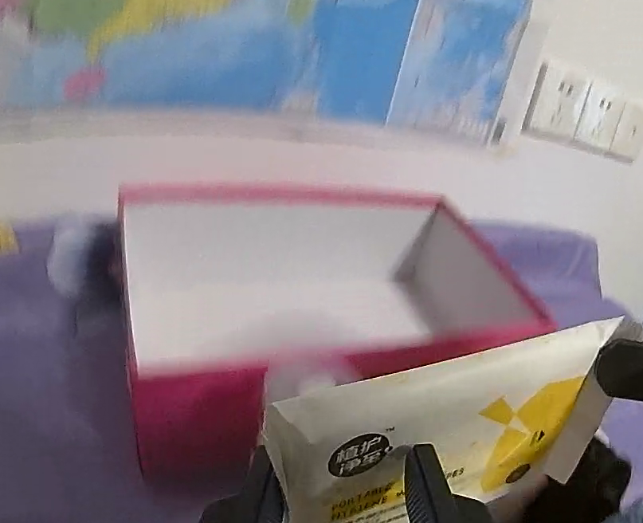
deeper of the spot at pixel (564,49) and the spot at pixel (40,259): The spot at pixel (564,49).
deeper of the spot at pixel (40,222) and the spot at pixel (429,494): The spot at pixel (40,222).
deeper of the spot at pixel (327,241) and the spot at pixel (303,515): The spot at pixel (327,241).
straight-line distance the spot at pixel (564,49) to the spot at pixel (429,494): 542 millimeters.
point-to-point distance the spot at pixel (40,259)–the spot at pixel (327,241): 245 millimeters.
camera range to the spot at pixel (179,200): 349 millimeters.
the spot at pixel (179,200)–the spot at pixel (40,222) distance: 138 millimeters.
